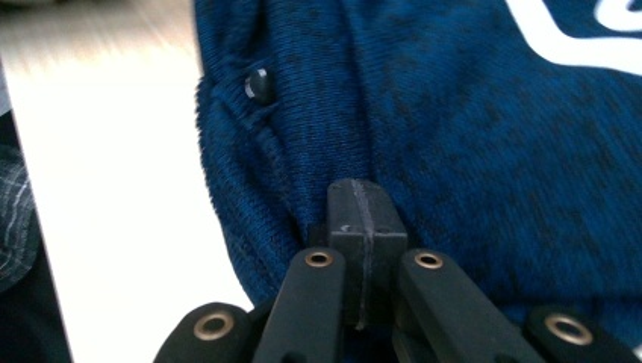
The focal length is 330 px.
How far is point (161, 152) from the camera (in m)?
0.148
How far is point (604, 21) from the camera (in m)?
0.152
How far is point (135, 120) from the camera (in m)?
0.159
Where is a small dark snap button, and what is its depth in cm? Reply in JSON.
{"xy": [259, 85], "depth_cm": 13.8}
